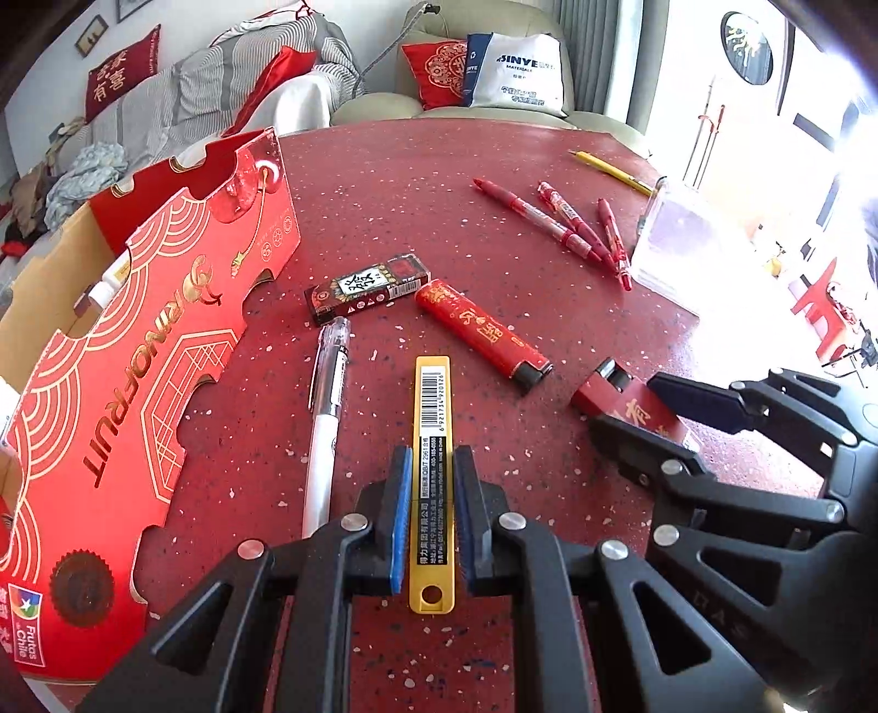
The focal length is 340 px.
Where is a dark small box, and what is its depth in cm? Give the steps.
Position in the image: (368, 286)
Opposite edges: (308, 309), (426, 267)
Size in the image = sqrt((426 - 308)^2 + (309 - 267)^2) = 125 px
True size ≈ 6.7 cm
Depth = focal length * true size / size in the image = 340 * 6.7 / 125 = 18.2 cm
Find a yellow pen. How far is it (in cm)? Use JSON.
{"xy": [609, 170], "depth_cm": 31.2}
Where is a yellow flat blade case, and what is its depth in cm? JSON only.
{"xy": [432, 439], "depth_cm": 12.5}
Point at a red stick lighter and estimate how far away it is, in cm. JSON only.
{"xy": [483, 335], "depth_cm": 15.3}
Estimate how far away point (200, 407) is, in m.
0.14
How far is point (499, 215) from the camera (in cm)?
23.6
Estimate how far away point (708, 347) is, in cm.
16.4
